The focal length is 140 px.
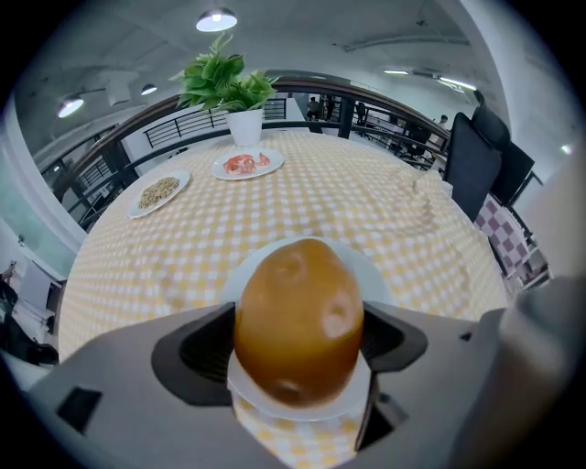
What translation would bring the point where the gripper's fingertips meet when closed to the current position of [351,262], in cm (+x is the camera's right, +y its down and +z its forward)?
(5.0, -2.6, 2.3)

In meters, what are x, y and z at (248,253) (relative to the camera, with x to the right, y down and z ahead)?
(-0.049, 0.019, 0.144)

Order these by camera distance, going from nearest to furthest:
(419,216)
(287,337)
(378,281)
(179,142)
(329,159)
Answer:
(287,337) → (378,281) → (419,216) → (329,159) → (179,142)

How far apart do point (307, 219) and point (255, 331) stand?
137 mm

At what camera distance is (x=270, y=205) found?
19.0cm

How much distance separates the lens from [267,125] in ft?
1.902

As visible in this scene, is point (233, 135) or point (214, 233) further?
point (233, 135)

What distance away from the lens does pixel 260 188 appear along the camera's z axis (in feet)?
0.707

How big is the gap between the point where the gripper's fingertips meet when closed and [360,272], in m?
0.061

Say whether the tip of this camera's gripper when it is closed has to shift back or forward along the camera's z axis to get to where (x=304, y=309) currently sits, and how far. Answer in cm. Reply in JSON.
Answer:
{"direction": "back", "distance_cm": 4.3}

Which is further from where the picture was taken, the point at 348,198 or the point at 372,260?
the point at 348,198

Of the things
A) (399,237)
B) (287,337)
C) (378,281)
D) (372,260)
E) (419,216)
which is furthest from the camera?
(419,216)

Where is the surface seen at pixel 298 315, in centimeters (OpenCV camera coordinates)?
(0.2, 4.1, 6.5)

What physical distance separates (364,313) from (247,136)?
0.465m

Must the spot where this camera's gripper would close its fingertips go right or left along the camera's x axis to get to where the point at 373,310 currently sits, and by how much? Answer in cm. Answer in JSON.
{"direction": "right", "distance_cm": 4.3}

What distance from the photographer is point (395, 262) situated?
13.7 centimetres

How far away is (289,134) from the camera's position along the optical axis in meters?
0.451

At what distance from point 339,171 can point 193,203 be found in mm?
277

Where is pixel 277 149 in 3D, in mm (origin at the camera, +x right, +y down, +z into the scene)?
(-44, -231, 334)

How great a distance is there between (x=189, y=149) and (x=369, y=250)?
2.032 feet

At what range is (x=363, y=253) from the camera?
0.145 metres

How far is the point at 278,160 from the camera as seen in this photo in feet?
0.904

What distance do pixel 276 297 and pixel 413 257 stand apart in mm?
173

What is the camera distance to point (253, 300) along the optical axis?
2.96 inches

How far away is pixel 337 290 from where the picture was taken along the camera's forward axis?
73 millimetres

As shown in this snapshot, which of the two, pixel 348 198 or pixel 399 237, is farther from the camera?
pixel 348 198
